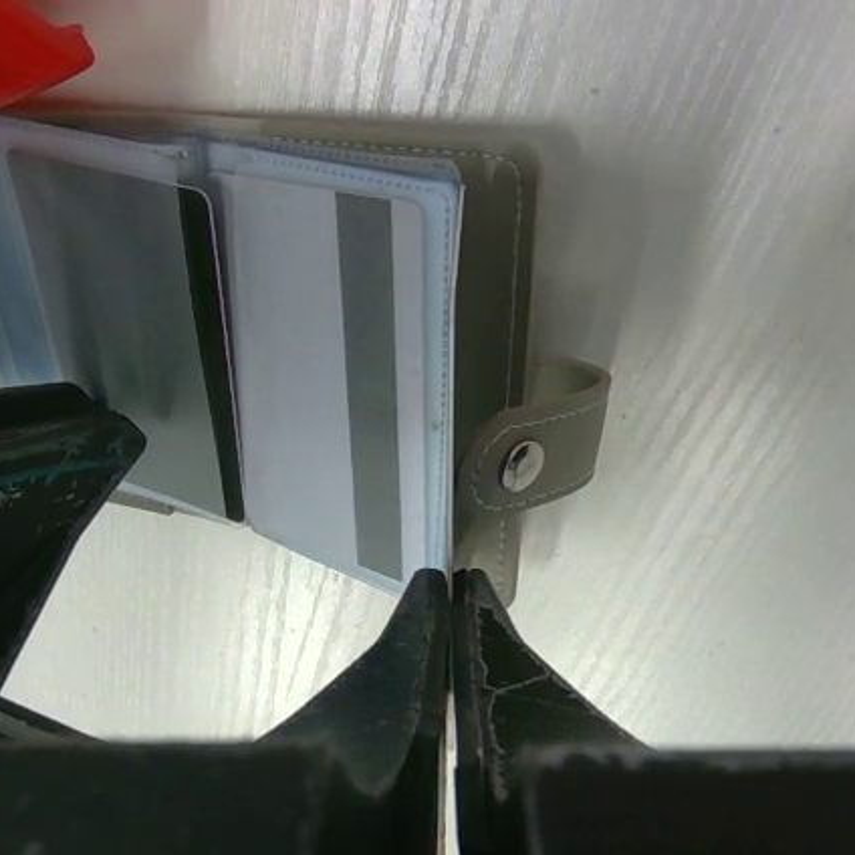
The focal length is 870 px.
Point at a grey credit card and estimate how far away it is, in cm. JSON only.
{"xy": [115, 226], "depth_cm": 18.4}
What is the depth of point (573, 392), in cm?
18.0
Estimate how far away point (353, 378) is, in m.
0.181
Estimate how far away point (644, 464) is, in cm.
19.4
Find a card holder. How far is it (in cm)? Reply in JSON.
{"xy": [515, 414], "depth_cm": 16.5}
